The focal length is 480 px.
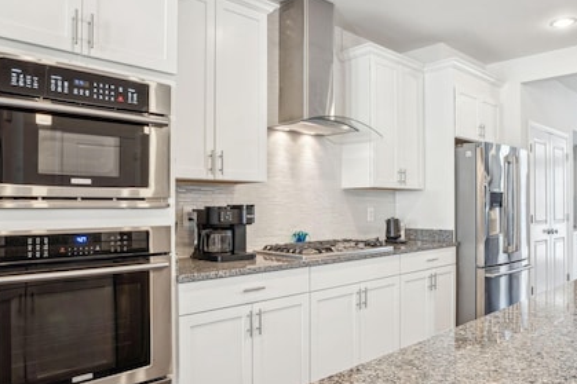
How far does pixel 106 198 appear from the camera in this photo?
6.41 feet

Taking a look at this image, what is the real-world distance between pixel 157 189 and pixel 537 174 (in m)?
4.13

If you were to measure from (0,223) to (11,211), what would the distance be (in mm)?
53

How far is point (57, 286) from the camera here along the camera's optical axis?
183cm

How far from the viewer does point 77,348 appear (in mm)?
1888

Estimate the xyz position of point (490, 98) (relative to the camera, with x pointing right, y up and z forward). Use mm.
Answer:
(1878, 867, 4367)

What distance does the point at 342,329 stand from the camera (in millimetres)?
2850

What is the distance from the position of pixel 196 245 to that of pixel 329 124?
1.18 metres

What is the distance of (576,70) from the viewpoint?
13.6 feet

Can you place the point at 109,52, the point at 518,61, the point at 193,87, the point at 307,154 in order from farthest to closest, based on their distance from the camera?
the point at 518,61
the point at 307,154
the point at 193,87
the point at 109,52

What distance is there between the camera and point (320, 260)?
8.90 ft

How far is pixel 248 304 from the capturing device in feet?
7.81

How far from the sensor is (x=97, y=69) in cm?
196

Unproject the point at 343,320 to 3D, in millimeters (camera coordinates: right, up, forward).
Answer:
(333, -766, 2861)

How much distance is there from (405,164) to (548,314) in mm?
2665

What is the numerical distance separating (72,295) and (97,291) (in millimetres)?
94

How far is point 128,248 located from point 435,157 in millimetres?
2776

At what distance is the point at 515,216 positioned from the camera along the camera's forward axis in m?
4.02

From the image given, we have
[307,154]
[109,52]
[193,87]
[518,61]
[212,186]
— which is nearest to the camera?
[109,52]

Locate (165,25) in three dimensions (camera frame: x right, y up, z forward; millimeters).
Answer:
(-527, 723, 2153)

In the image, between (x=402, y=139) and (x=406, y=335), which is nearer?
(x=406, y=335)

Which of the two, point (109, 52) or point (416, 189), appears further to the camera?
point (416, 189)

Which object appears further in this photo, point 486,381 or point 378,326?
point 378,326
